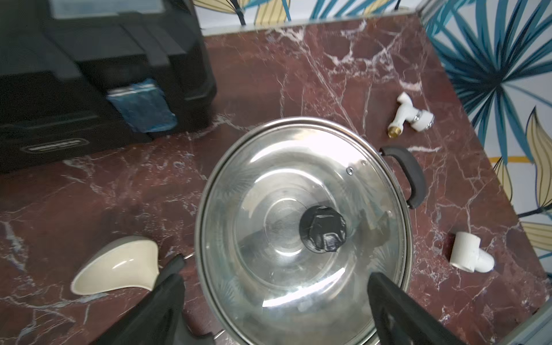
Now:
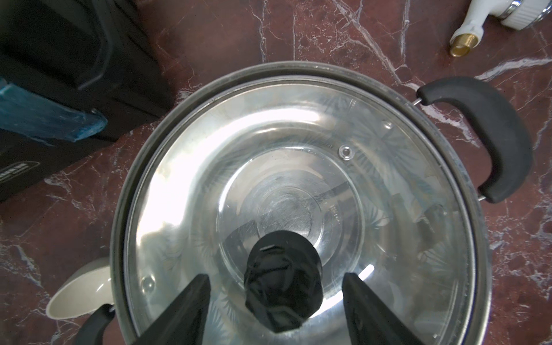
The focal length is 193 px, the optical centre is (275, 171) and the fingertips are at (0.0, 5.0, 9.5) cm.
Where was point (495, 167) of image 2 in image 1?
[413, 191]
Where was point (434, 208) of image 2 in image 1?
[387, 212]
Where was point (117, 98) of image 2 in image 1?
[194, 111]
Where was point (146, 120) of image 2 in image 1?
[187, 130]
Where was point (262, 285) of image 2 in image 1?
[322, 222]
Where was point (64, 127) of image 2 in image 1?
[150, 121]
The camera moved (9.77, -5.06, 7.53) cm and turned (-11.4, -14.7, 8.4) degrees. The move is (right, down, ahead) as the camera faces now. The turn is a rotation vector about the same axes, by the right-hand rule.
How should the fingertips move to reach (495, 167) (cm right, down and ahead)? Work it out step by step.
Match in image 1: (413, 191)
Lens distortion: small
Without the rotation = (413, 191) rotated by (11.4, 14.7, -8.4) degrees = (508, 122)
Parallax in y = 122 - 167 = -45 px
Pixels from centre = 122 - 171 = -49 px
Depth = (focal length * move down - pixels from centre * move ahead) / parallax = (193 * (-5.06) - (-49) * 7.53) / (-45) = (-976.58 - (-368.97)) / (-45) = -607.61 / (-45) = 13.5 cm
Right of the camera = (x - centre x) * depth / focal length = (495 - 275) * 13.5 / 193 = 15.4 cm
Down from the camera = (y - centre y) * depth / focal length = (167 - 171) * 13.5 / 193 = -0.3 cm
From the fingertips = (right, down, depth) - fingertips = (15.4, -0.3, 13.5) - (0.0, 5.0, 9.5) = (15.4, -5.3, 4.0) cm
Between the fingers? no
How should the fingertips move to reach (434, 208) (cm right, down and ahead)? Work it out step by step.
Match in image 1: (387, 212)
Lens distortion: small
Without the rotation = (387, 212) rotated by (11.4, 14.7, -8.4) degrees = (467, 153)
Parallax in y = 153 - 208 = -55 px
Pixels from centre = 153 - 171 = -18 px
Depth = (focal length * move down - pixels from centre * move ahead) / parallax = (193 * (-5.06) - (-18) * 7.53) / (-55) = (-976.58 - (-135.54)) / (-55) = -841.04 / (-55) = 15.3 cm
Right of the camera = (x - centre x) * depth / focal length = (434 - 275) * 15.3 / 193 = 12.6 cm
Down from the camera = (y - centre y) * depth / focal length = (208 - 171) * 15.3 / 193 = 2.9 cm
From the fingertips = (right, down, depth) - fingertips = (12.6, 2.9, 15.3) - (0.0, 5.0, 9.5) = (12.6, -2.1, 5.8) cm
Between the fingers? no
